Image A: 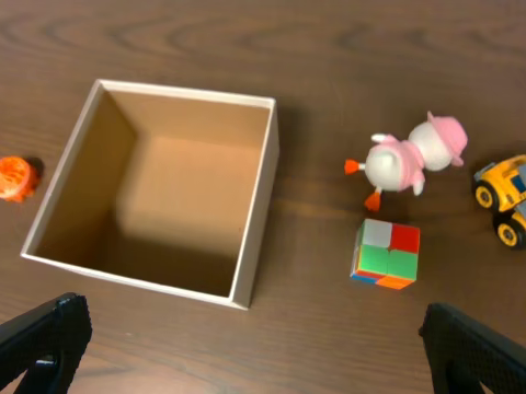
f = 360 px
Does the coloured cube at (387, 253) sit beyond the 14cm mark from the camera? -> Yes
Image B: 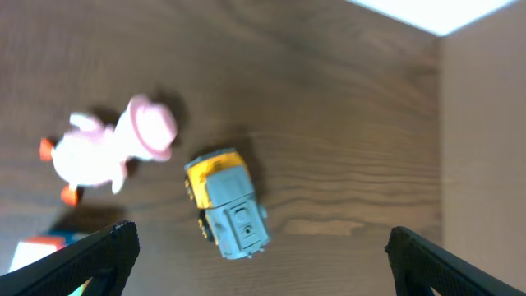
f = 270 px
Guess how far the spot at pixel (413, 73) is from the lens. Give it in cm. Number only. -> 43.3
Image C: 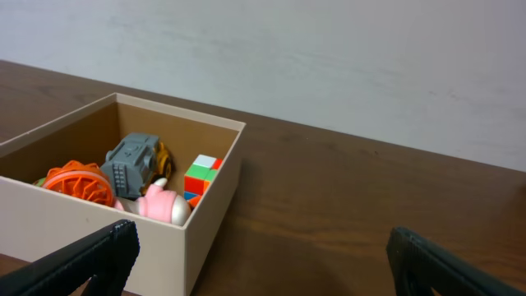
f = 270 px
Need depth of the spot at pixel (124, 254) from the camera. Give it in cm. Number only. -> 8.9
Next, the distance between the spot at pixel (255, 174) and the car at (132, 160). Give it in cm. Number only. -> 18.9
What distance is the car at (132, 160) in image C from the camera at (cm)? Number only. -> 28.3
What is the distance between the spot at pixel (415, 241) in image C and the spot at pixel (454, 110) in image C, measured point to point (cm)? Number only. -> 59.5
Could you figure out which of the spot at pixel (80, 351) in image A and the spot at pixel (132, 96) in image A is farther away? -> spot at pixel (132, 96) in image A
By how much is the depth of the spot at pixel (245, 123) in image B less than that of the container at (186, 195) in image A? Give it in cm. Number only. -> 8.7
